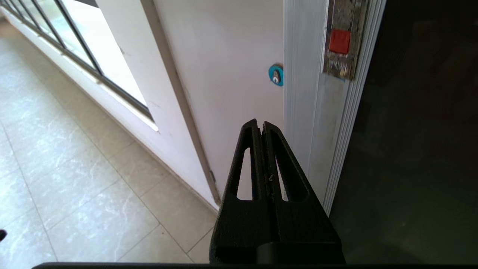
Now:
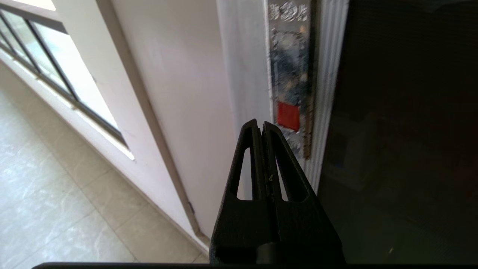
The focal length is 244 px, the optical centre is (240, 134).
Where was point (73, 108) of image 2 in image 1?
[98, 82]
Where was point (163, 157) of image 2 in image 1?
[188, 126]
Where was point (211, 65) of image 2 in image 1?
[242, 29]
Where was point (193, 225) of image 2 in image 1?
[213, 193]
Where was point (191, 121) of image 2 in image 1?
[218, 88]
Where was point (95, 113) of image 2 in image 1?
[118, 87]
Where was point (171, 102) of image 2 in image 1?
[199, 70]
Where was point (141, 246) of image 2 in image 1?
[164, 211]
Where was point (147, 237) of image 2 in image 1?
[170, 204]
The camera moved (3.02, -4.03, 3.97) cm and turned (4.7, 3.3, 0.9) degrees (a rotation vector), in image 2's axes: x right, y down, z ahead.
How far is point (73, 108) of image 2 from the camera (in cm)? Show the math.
In image 1: (98, 82)
Lens distortion: small
Corrected for the turn = (98, 82) rotated by (-4.7, -3.3, -0.9) degrees = (80, 104)
Shift in x = 80 - 73 = 7 px, too small to triangulate
Depth: about 199.0 cm
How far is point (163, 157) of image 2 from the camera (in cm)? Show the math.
In image 1: (188, 126)
Lens distortion: small
Corrected for the turn = (188, 126) rotated by (-4.7, -3.3, -0.9) degrees = (173, 147)
Shift in x = 173 - 163 = 10 px
Pixels from centre = 173 - 240 = -67 px
Depth = (focal length * move right - pixels from centre * move ahead) / shift = (244 * 3.02 - (-67) * 3.97) / 10 = (736.88 - (-265.99)) / 10 = 1002.87 / 10 = 100.3 cm
